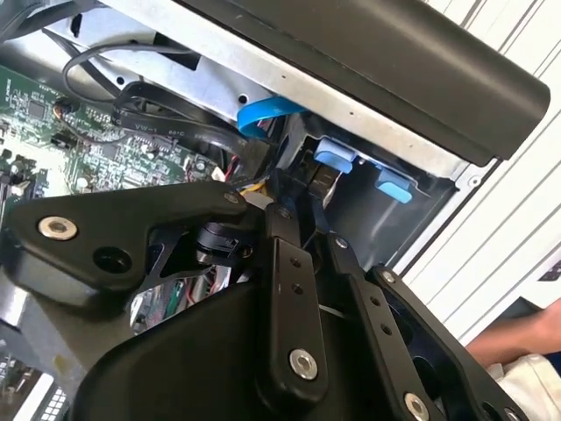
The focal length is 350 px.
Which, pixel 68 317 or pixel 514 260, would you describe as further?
pixel 514 260

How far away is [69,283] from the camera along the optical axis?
0.064m

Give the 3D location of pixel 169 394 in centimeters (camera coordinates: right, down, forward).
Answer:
(-1.8, 3.1, 5.7)

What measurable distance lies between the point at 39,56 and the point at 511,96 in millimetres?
312

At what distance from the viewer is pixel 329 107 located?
0.412 feet

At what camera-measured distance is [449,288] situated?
1.307 ft

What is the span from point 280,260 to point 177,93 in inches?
5.42

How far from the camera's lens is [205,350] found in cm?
6.7

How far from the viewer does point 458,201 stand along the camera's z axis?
0.488 feet

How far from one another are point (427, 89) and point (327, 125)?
0.041 meters

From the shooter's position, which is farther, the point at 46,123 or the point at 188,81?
the point at 46,123

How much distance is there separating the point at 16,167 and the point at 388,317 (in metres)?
0.326

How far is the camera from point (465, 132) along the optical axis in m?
0.131

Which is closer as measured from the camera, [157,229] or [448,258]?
[157,229]

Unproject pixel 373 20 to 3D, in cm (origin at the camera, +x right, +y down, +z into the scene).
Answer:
(3.1, -6.2, 11.3)

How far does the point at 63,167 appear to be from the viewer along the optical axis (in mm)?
295

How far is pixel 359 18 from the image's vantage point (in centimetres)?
11.2
